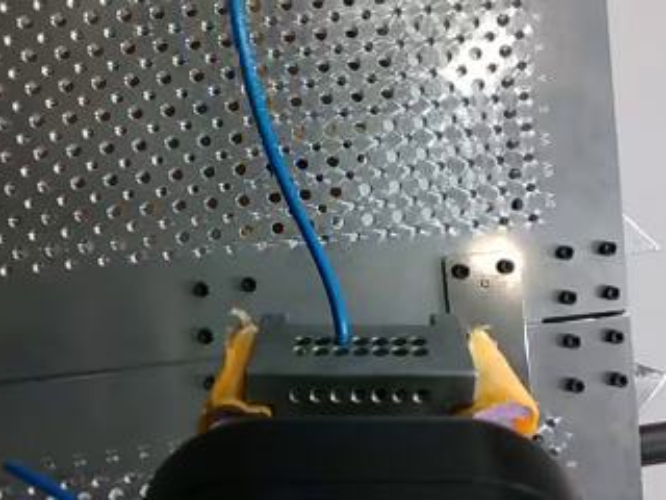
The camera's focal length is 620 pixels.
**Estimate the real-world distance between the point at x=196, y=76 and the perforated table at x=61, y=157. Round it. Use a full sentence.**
distance from the point at x=196, y=76 to the perforated table at x=61, y=157 is roughly 10 cm

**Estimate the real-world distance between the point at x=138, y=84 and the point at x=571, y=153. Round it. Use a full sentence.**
distance from the point at x=138, y=84 to the point at x=571, y=153 is roughly 28 cm

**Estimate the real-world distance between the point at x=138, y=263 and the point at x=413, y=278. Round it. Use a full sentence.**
distance from the point at x=138, y=263 to the point at x=413, y=278 is roughly 18 cm

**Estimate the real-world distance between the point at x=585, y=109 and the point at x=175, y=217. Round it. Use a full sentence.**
distance from the point at x=585, y=109 to the point at x=175, y=217 is roughly 28 cm

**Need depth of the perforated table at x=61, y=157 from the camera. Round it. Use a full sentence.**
The perforated table at x=61, y=157 lies at roughly 40 cm from the camera.

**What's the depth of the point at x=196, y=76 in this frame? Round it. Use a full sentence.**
In camera coordinates, the point at x=196, y=76 has a depth of 41 cm.

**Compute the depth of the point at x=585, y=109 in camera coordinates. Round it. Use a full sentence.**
The point at x=585, y=109 lies at roughly 42 cm from the camera.

